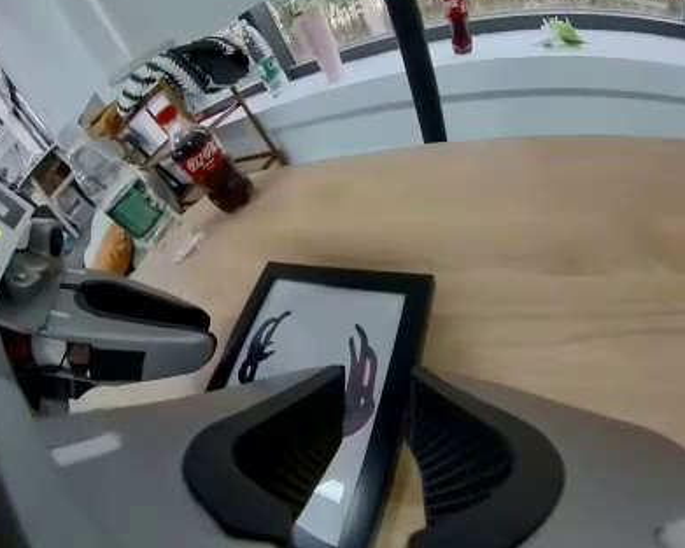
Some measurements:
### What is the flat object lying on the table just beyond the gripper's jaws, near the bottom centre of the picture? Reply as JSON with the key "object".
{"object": "picture frame"}

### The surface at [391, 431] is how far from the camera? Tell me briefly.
13.0 centimeters.

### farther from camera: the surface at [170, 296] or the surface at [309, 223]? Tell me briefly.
The surface at [309, 223] is more distant.

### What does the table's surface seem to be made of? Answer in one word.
Wood

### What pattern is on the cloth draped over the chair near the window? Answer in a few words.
Black and white stripes

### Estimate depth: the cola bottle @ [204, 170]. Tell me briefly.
Roughly 29.9 centimeters.

